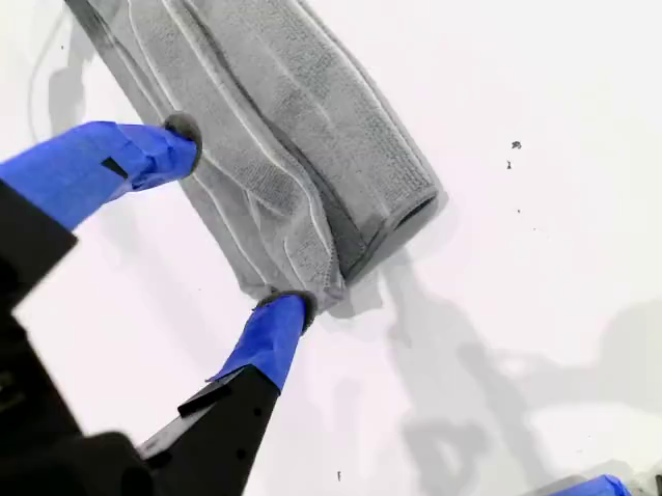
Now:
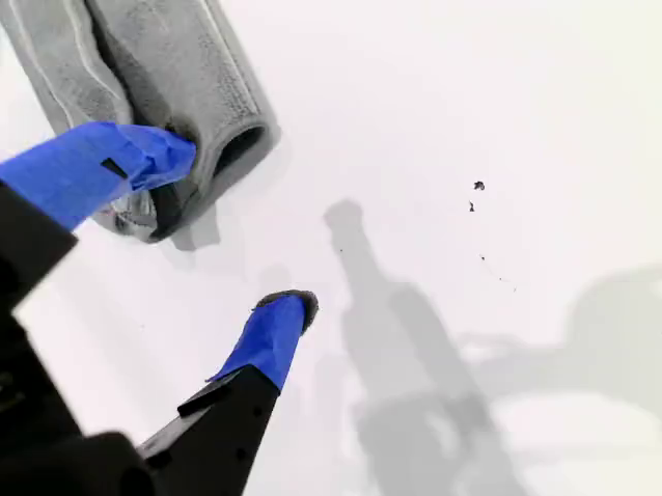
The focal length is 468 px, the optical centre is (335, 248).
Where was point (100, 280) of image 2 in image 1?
[156, 247]
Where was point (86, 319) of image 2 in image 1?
[141, 284]
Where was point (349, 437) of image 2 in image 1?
[391, 376]
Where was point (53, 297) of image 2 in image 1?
[109, 266]
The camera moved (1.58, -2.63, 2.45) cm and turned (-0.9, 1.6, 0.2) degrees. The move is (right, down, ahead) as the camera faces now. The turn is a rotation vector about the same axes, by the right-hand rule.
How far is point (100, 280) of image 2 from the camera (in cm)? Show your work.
Match in image 1: (156, 247)
Lens distortion: small
Corrected for the turn = (156, 247) rotated by (0.9, -1.6, -0.2) degrees = (141, 240)
Parallax in x = 141 - 100 = 41 px
Pixels from centre = 141 - 335 = -194 px
Depth = (focal length * move right - pixels from centre * move ahead) / parallax = (468 * 1.58 - (-194) * 2.45) / 41 = (739.44 - (-475.3)) / 41 = 1214.74 / 41 = 29.6 cm
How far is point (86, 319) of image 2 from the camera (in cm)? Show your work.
Match in image 1: (141, 284)
Lens distortion: small
Corrected for the turn = (141, 284) rotated by (0.9, -1.6, -0.2) degrees = (126, 278)
Parallax in y = 278 - 319 = -41 px
Pixels from centre = 278 - 248 = 30 px
Depth = (focal length * move down - pixels from centre * move ahead) / parallax = (468 * (-2.63) - 30 * 2.45) / (-41) = (-1230.84 - 73.5) / (-41) = -1304.34 / (-41) = 31.8 cm
